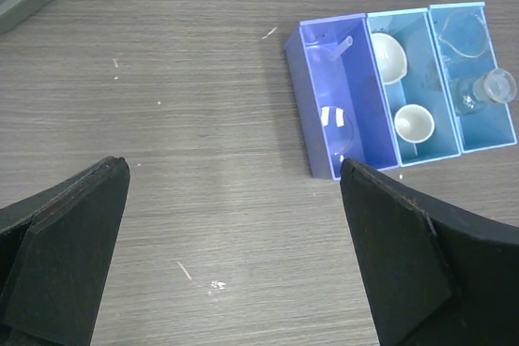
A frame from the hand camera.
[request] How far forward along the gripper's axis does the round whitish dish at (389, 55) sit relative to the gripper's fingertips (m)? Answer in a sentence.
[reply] For the fingertips to be even with the round whitish dish at (389, 55), the arm must advance 0.269 m.
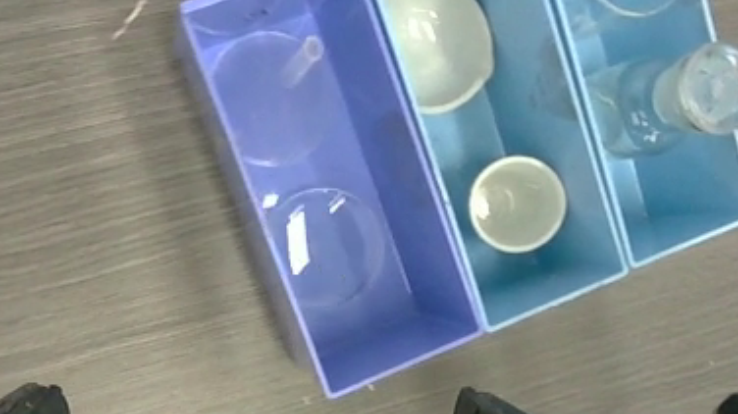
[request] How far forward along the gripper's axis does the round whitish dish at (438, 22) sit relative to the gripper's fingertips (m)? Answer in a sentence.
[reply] For the fingertips to be even with the round whitish dish at (438, 22), the arm must advance 0.256 m.
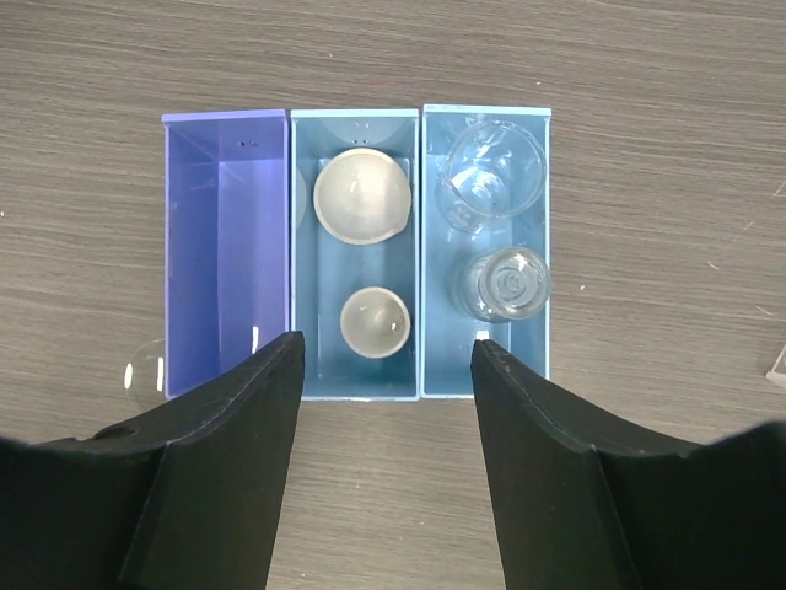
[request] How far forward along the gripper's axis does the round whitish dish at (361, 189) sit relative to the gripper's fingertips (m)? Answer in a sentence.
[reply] For the fingertips to be even with the round whitish dish at (361, 189), the arm must advance 0.182 m.
